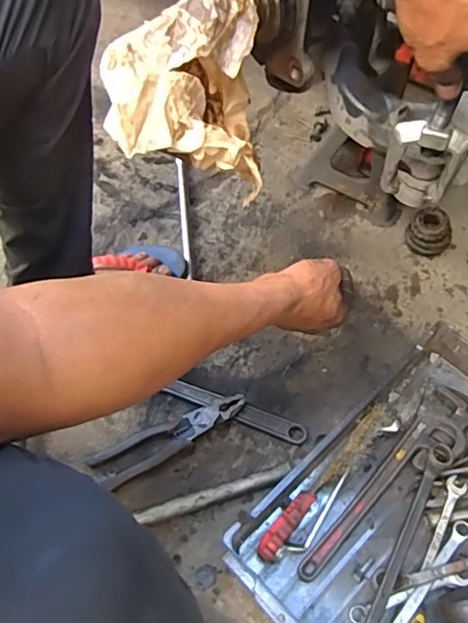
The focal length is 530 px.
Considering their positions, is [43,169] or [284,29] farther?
[43,169]

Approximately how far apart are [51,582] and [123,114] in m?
0.367

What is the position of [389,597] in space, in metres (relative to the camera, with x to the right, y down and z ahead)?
(0.176, 0.324, 0.576)

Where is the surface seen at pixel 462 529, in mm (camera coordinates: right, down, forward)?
(276, 262, 619)

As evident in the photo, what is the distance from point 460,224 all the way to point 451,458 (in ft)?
1.398

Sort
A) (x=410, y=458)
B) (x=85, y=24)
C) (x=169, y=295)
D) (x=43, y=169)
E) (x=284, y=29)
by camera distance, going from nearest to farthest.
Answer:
(x=169, y=295), (x=284, y=29), (x=85, y=24), (x=43, y=169), (x=410, y=458)

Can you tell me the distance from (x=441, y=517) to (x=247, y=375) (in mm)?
312

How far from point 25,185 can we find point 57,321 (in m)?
0.350

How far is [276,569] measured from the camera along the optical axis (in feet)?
2.014

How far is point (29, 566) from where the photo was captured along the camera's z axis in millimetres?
175

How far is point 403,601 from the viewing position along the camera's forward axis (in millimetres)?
579

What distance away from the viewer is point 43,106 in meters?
0.544

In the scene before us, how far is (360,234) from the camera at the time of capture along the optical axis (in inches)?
35.26

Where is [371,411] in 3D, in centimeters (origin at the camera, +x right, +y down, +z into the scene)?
(17.7, 12.8, 67.5)

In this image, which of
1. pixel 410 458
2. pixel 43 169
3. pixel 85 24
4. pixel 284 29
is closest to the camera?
pixel 284 29

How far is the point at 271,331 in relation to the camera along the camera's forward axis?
80.1 centimetres

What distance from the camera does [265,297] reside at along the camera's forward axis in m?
0.454

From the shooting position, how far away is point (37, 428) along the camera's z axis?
0.930 ft

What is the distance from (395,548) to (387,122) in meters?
0.472

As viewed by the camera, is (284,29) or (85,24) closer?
(284,29)

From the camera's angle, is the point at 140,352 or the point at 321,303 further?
the point at 321,303

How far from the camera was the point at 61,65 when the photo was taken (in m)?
0.534

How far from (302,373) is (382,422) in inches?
5.53
